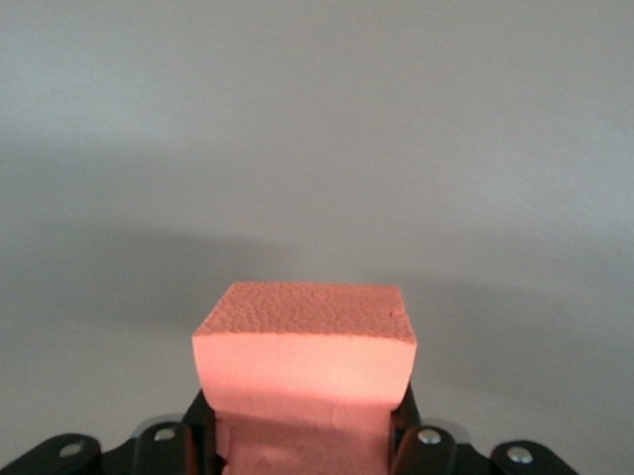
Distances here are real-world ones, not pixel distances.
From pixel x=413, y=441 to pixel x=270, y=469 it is 46 mm.
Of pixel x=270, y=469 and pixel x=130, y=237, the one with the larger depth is pixel x=130, y=237.
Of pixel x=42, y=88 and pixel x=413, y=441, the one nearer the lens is pixel x=413, y=441.
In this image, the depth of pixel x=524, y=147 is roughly 309 mm.
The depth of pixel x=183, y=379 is 340 mm.
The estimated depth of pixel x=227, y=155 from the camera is 321 mm.
